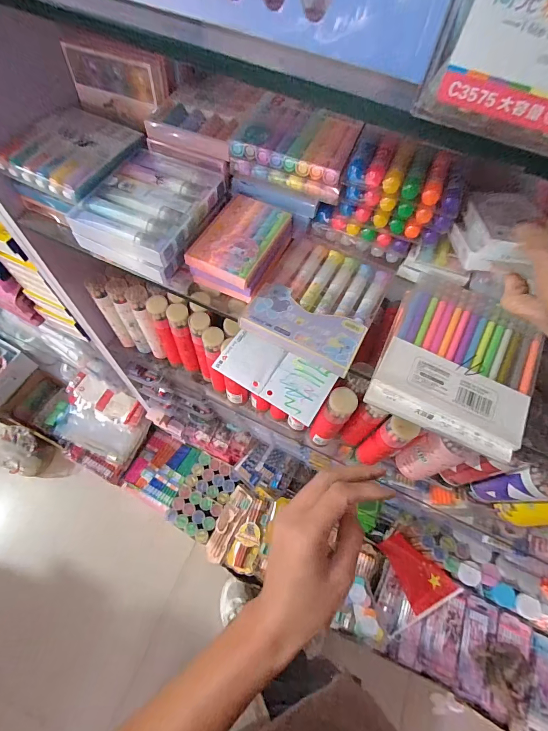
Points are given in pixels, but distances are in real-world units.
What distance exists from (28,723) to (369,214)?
1.575m

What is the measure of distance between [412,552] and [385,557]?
0.079 meters

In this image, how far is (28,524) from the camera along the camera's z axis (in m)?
1.304

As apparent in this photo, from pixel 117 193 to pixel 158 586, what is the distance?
1293mm

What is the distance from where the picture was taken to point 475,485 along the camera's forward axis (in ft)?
1.918

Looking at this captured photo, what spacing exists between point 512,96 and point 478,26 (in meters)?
0.030

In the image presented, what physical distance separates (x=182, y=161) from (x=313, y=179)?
160 millimetres

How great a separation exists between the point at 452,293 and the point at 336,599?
1.057ft

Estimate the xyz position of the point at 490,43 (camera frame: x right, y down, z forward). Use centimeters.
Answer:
(8.5, -12.6, 13.8)

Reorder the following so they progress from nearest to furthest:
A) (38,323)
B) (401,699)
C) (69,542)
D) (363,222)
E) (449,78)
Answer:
(449,78)
(363,222)
(38,323)
(401,699)
(69,542)

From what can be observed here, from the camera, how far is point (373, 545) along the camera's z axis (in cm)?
106.5

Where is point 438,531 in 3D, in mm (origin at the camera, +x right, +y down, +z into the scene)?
(468, 474, 999)

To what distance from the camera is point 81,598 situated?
4.004 ft

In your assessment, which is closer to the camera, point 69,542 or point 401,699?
point 401,699

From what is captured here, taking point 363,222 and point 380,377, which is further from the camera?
point 363,222

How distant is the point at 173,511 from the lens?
1120mm

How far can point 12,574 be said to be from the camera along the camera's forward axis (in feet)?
4.082

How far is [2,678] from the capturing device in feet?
3.542

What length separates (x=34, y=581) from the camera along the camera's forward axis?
48.96 inches

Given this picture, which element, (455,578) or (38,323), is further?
(455,578)

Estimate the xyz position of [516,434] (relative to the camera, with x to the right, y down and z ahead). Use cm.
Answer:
(22.4, 6.3, 32.3)

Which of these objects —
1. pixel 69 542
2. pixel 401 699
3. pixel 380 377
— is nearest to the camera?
pixel 380 377

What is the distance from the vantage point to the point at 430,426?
0.341m
